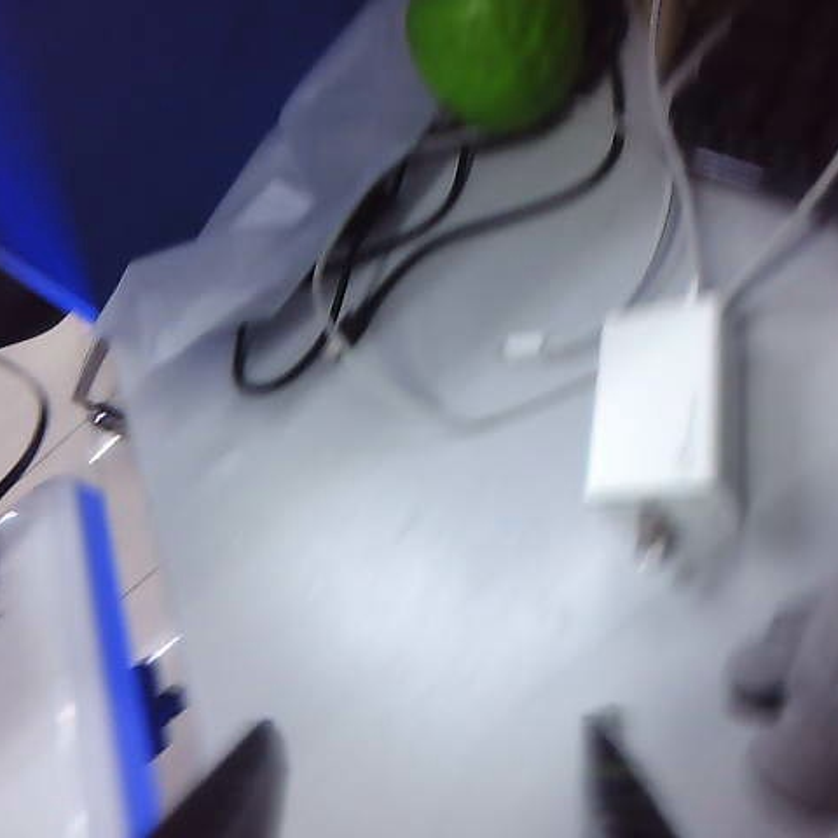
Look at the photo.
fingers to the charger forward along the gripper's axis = 14.3 cm
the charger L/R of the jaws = right
